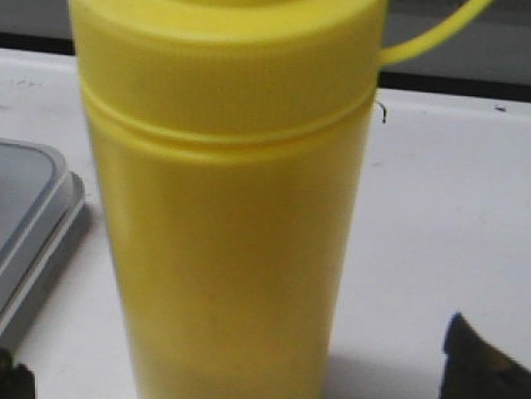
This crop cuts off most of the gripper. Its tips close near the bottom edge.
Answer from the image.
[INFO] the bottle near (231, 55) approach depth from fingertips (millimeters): 9
